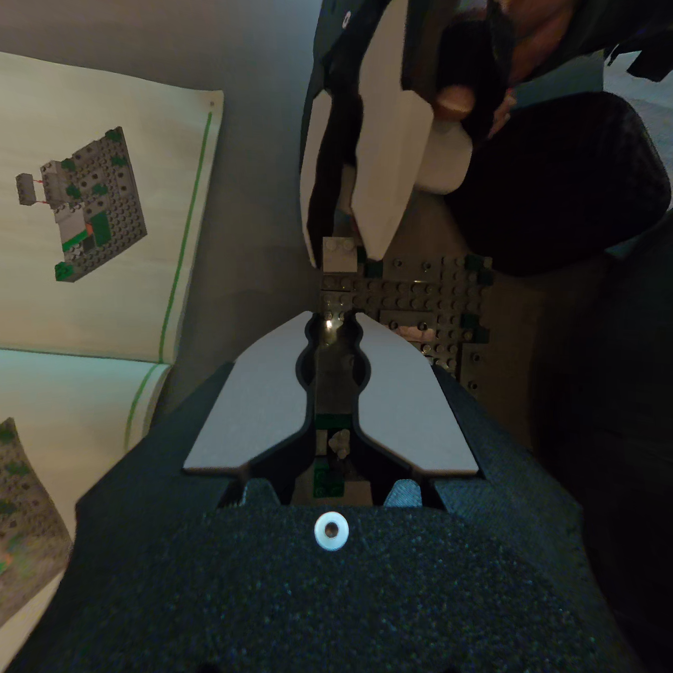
Camera-to-pixel 355,284 range in m? Answer: 0.147 metres
Quick sanity check: pixel 317,205 more than 0.33 metres out from the camera? Answer: no
Can you estimate how far pixel 344,267 is from pixel 148,452 in m? Answer: 0.104 metres
Are the camera and pixel 67,455 separated by more than 0.066 metres? Answer: yes
What's the camera depth reading for pixel 330,500 in m? Answer: 0.177 metres
Which of pixel 148,452 or pixel 344,267 is the shorter distance from the camera? Answer: pixel 148,452
